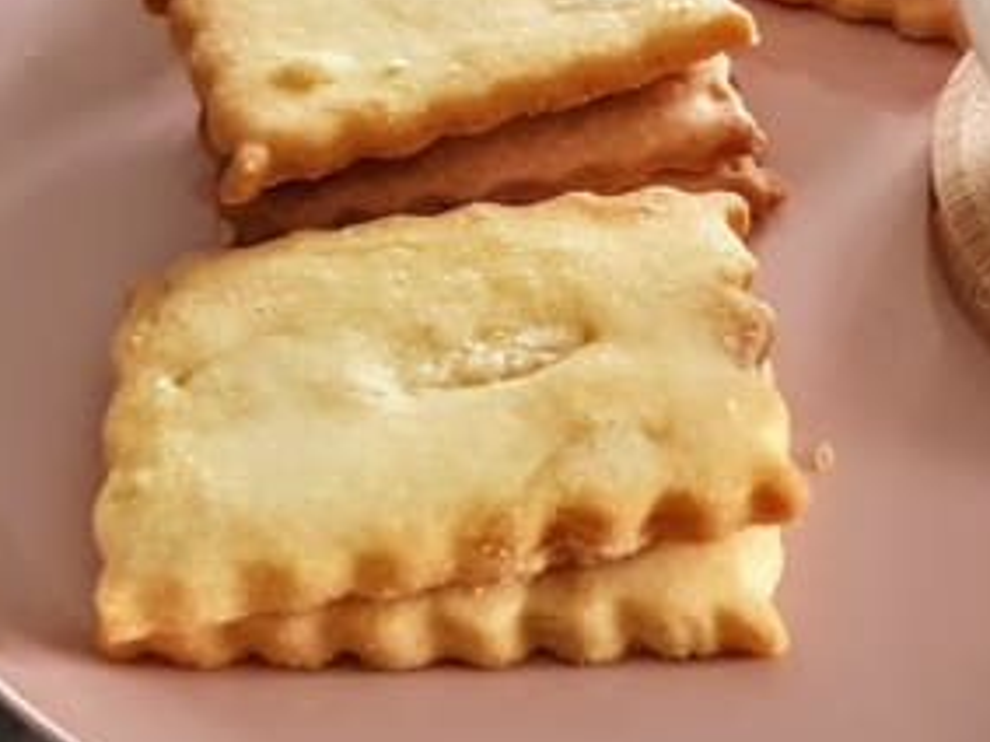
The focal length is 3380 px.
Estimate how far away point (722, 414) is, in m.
0.380
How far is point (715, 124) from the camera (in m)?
0.423
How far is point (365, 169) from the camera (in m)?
0.415
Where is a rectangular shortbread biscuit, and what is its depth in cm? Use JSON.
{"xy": [435, 407], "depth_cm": 38.0}
